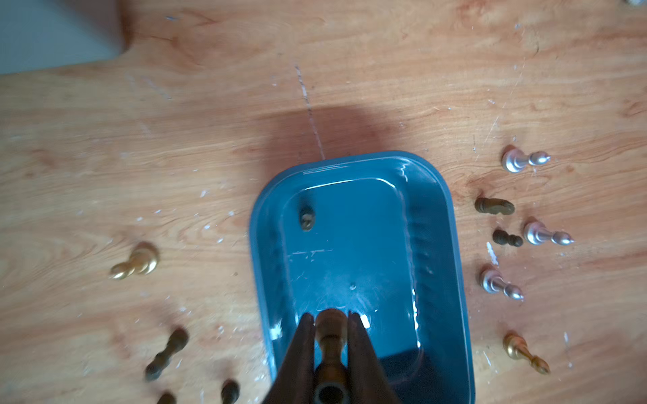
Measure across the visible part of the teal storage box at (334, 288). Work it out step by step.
Real span ≈ 16.6 cm
Opposite edges: (257, 298), (462, 273)
Span in pixels = √((462 - 257)² + (298 - 273)²) = 207 px
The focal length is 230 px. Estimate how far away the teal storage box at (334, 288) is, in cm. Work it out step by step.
Distance = focal length × real span / span in pixels = 230 × 16.6 / 207 = 18.4 cm
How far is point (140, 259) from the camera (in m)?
0.208
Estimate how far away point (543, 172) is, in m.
0.260
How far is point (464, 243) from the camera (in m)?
0.255
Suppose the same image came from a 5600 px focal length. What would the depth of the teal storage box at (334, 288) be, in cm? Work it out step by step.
Distance = focal length × real span / span in pixels = 5600 × 16.6 / 207 = 449.1 cm
